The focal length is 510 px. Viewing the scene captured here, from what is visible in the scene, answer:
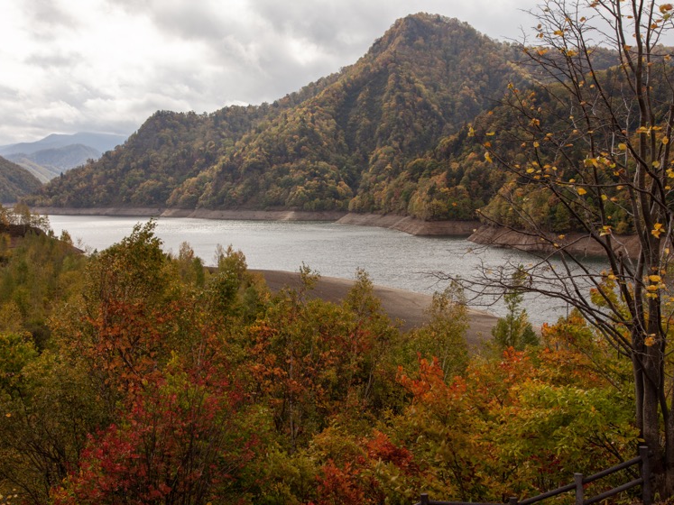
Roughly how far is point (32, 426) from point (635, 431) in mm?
16483

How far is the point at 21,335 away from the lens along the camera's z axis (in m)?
24.8

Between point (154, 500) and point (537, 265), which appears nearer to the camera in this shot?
point (537, 265)

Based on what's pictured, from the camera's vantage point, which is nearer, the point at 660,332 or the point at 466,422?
the point at 660,332

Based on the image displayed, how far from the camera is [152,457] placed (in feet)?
31.0

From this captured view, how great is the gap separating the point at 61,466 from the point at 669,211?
17889 millimetres

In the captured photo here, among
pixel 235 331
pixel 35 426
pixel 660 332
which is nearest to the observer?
pixel 660 332

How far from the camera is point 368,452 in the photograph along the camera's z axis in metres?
12.1

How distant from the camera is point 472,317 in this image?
49.5m

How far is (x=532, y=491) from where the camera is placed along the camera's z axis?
9601 millimetres

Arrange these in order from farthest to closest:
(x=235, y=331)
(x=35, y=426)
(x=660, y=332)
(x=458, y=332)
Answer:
(x=458, y=332) → (x=235, y=331) → (x=35, y=426) → (x=660, y=332)

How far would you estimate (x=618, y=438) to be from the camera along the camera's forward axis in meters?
8.07

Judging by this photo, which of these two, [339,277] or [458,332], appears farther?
[339,277]

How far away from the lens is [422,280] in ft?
223

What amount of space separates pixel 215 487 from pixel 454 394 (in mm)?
5321

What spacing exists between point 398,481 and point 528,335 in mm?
25676

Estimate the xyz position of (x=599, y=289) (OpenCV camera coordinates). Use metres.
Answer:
(4.23, 0.59, 8.21)

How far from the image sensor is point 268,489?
37.2ft

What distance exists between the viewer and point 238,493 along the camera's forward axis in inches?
452

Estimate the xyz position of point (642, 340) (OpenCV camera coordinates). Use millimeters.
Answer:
(4827, 1389, 8054)

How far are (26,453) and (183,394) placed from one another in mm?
8146

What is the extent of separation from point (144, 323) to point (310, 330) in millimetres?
6629

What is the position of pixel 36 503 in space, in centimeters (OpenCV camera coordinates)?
(-970, 811, 1634)
